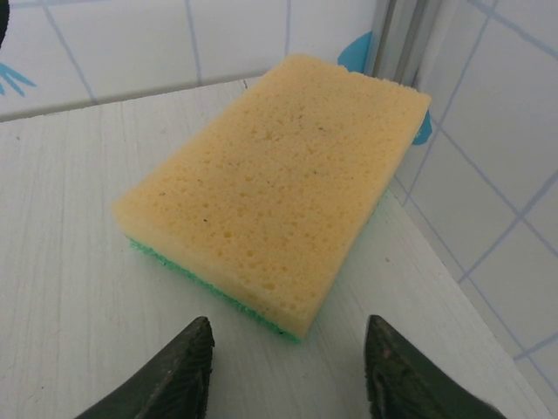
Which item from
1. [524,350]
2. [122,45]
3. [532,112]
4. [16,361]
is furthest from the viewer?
[524,350]

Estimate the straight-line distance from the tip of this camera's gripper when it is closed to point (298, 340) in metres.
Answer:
0.003

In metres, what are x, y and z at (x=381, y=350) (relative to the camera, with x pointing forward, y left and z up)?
(0.080, -0.023, -0.033)

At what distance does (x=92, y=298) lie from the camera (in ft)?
0.35

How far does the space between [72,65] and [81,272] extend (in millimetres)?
178

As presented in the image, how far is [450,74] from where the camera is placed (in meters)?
0.25

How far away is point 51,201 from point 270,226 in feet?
0.30

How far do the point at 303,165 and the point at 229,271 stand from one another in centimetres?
4.5

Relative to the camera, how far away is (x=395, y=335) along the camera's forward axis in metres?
0.08

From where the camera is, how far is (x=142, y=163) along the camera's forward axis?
145mm

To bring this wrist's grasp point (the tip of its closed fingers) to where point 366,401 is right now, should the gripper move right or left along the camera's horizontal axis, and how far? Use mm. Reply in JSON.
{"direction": "right", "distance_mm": 21}

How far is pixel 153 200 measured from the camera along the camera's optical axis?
0.345ft

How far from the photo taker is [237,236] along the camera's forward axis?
0.10 meters

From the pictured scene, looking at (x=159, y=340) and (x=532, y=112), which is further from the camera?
(x=532, y=112)

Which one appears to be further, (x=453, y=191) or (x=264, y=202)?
(x=453, y=191)

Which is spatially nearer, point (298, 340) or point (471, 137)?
point (298, 340)

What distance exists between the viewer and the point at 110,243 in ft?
0.39

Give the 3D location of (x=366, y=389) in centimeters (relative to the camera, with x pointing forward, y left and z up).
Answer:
(9.3, -2.3, -4.9)

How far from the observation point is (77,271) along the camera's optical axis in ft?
0.37

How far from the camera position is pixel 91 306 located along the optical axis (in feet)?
0.35

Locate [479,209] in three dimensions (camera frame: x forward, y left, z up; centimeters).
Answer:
(25.8, -15.0, 0.0)

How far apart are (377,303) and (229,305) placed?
4.7cm

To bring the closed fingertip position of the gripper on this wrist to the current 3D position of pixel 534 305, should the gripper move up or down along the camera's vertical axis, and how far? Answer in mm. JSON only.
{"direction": "down", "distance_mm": 31}

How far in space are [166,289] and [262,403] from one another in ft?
0.15

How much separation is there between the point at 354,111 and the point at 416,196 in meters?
0.22

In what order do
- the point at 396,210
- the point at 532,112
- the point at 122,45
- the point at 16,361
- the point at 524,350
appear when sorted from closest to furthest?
the point at 16,361 → the point at 396,210 → the point at 532,112 → the point at 122,45 → the point at 524,350

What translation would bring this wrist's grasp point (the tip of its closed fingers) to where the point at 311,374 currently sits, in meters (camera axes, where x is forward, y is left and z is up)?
(0.000, -0.006, -0.011)
